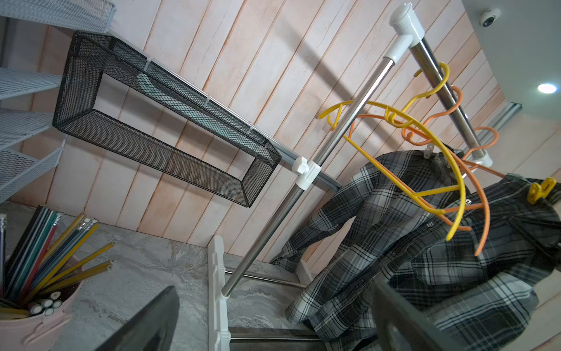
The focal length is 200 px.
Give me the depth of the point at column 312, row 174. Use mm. 350 mm from the camera.
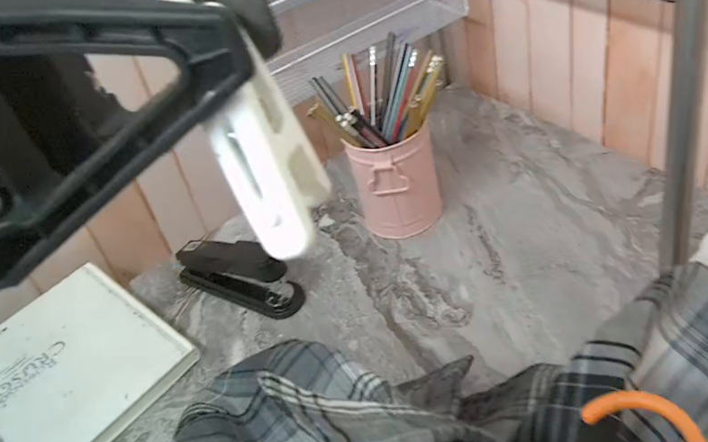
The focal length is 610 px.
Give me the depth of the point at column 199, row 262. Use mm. 686 mm from the camera.
